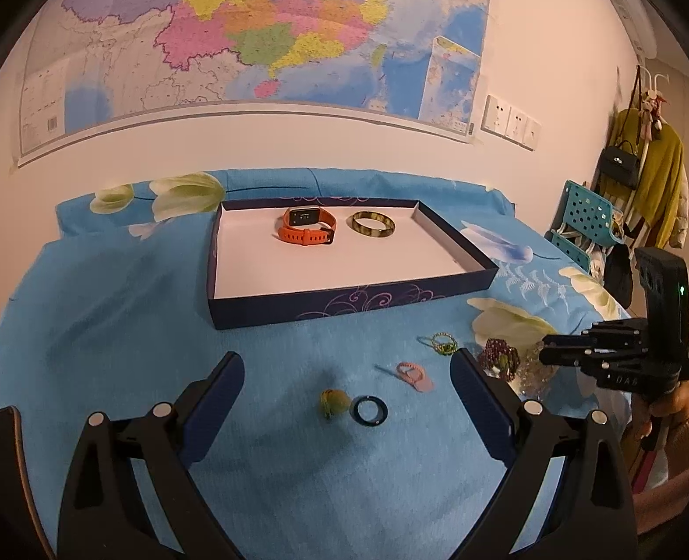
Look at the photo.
Prompt: How far from the camera would you say the spot at pixel 398,320 is in centimeters?
Response: I'd say 23 cm.

Prompt: Depth to the spot at pixel 394,431, please. In centimeters, please.
Response: That's 15 cm.

Prompt: Order the spot at pixel 214,81 and the spot at pixel 172,156 by distance to the camera: which is closest?
Response: The spot at pixel 214,81, by the look of it.

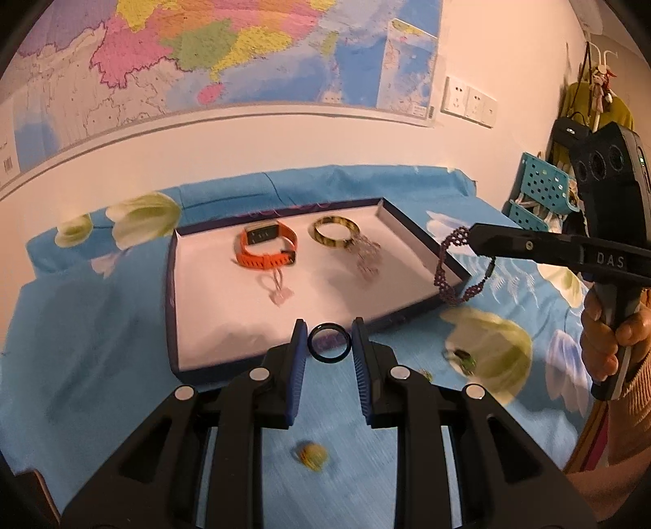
Prompt: How far from the camera would you say the spot at pixel 345,387 is in centimeters?
Response: I'd say 18 cm.

Prompt: Depth to the spot at pixel 296,259, please. In centimeters, please.
Response: That's 28 cm.

Prompt: Order the spot at pixel 309,113 and the spot at pixel 304,334 by distance to the camera: which is closest?
Response: The spot at pixel 304,334, by the look of it.

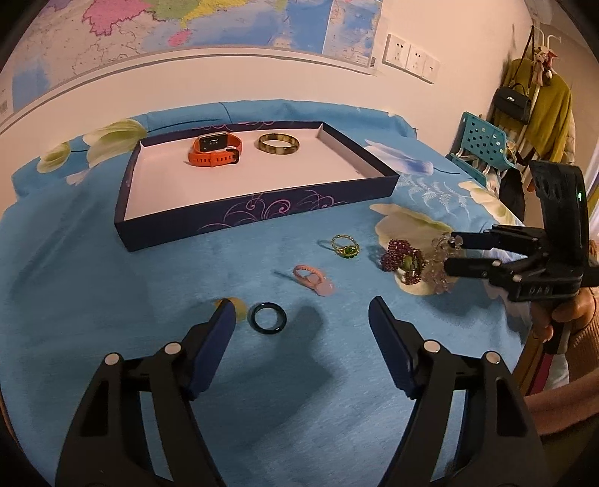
Prompt: How far from the camera would you say the spot at pixel 483,330 is in centimeters?
Response: I'd say 15 cm.

Prompt: Depth to the spot at pixel 455,144, please. In centimeters, please.
Response: That's 81 cm.

Prompt: Order the spot at pixel 185,284 and the spot at pixel 363,90 by distance to the camera: which is closest?
Response: The spot at pixel 185,284, by the look of it.

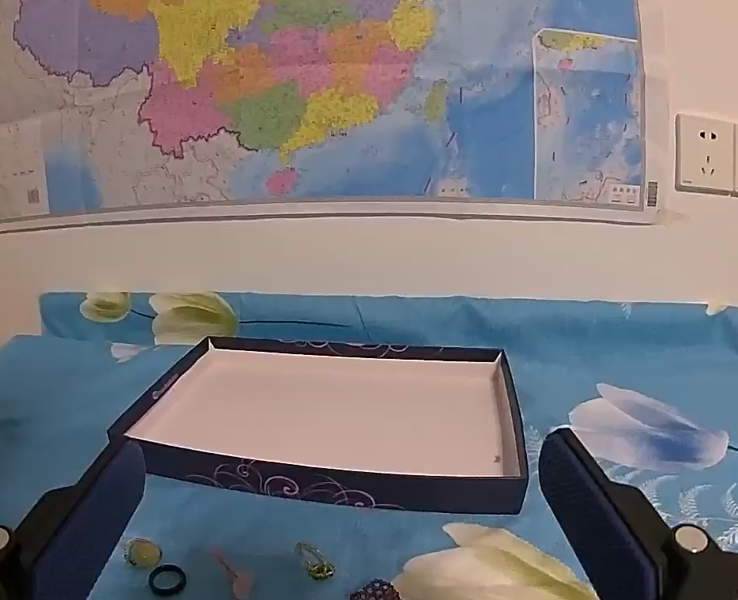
Prompt: How far from the camera would you say the spot at pixel 204,191 is in centimeters?
Response: I'd say 54 cm.

Prompt: Depth to the spot at pixel 192,63, please. In centimeters, please.
Response: That's 49 cm.

Prompt: Order the spot at pixel 396,477 and the spot at pixel 623,75 by distance to the camera: which is closest?
Response: The spot at pixel 396,477, by the look of it.

